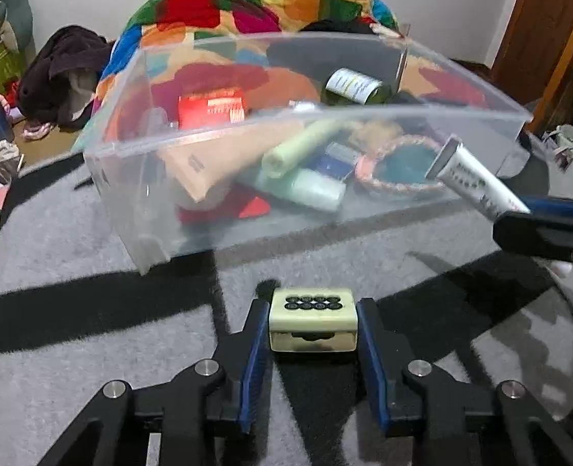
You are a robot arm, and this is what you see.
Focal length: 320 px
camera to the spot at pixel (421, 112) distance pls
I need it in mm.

around 132 mm

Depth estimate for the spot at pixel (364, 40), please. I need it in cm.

around 24.2 cm

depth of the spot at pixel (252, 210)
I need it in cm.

around 15.1 cm

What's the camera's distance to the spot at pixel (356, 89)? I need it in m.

around 0.230 m

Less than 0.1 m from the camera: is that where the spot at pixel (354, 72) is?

no

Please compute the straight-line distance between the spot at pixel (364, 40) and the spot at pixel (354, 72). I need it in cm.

around 3.4 cm

